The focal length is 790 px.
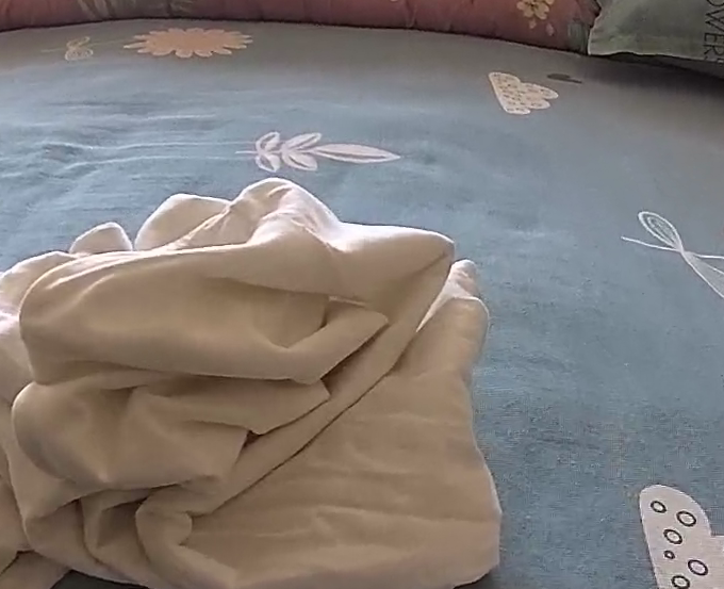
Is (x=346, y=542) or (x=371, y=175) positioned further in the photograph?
(x=371, y=175)

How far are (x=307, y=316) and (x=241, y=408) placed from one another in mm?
39

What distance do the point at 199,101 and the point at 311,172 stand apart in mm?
205

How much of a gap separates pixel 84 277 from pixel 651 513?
0.825ft

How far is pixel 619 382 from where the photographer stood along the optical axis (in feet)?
1.312

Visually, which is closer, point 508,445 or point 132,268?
point 132,268

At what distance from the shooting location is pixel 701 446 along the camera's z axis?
0.361 meters

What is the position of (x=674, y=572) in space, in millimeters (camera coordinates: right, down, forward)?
(131, 109, 297)

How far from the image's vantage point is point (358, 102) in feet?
2.415

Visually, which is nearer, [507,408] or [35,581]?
[35,581]

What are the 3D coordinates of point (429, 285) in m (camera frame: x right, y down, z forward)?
(0.026, -0.004, 0.309)

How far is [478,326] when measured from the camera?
301 mm

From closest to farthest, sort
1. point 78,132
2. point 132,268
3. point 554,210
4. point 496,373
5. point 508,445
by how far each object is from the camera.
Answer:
1. point 132,268
2. point 508,445
3. point 496,373
4. point 554,210
5. point 78,132

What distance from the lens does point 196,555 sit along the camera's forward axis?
0.832 ft

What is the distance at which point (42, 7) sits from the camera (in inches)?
40.29

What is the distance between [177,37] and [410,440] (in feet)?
2.630

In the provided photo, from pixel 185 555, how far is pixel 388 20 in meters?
0.897

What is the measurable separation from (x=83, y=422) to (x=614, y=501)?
0.226 meters

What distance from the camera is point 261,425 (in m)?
0.267

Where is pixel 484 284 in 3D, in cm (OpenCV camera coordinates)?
(7.2, -0.7, 46.8)

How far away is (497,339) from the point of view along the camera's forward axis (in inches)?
16.70

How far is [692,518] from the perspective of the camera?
1.062 ft

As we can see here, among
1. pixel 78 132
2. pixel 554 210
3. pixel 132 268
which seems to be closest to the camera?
pixel 132 268
